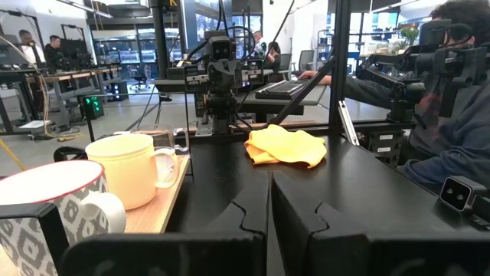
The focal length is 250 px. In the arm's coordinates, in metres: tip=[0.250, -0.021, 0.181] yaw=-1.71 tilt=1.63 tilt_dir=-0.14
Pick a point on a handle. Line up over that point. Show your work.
Handle: at (104, 202)
Where the gripper would land: below the image
Error right in the image ~ -0.128 m
Error up in the image ~ 0.075 m
Image right, in the arm's axes = (cos(yaw), sin(yaw)) = (cos(-1.71), sin(-1.71)) = (-0.139, -0.990)
Image up, in the arm's axes = (-sin(yaw), cos(yaw)) = (0.990, -0.139)
Move = error right * image right + error up * image up = -0.128 * (-0.139, -0.990) + 0.075 * (0.990, -0.139) = (0.092, 0.116) m
Goal = tip + move = (0.250, -0.021) + (0.092, 0.116) = (0.342, 0.095) m
Distance to move = sqrt(0.092**2 + 0.116**2) = 0.148 m
Already lined up (within 0.02 m)? 0.148 >= 0.02, so no
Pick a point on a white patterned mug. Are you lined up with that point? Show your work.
White patterned mug: at (65, 184)
Where the gripper would land: below the image
Error right in the image ~ -0.159 m
Error up in the image ~ 0.079 m
Image right, in the arm's axes = (cos(yaw), sin(yaw)) = (cos(-1.71), sin(-1.71)) = (-0.139, -0.990)
Image up, in the arm's axes = (-sin(yaw), cos(yaw)) = (0.990, -0.139)
Move = error right * image right + error up * image up = -0.159 * (-0.139, -0.990) + 0.079 * (0.990, -0.139) = (0.100, 0.146) m
Goal = tip + move = (0.250, -0.021) + (0.100, 0.146) = (0.350, 0.125) m
Distance to move = sqrt(0.100**2 + 0.146**2) = 0.177 m
Lined up (within 0.02 m)? 0.177 >= 0.02, so no
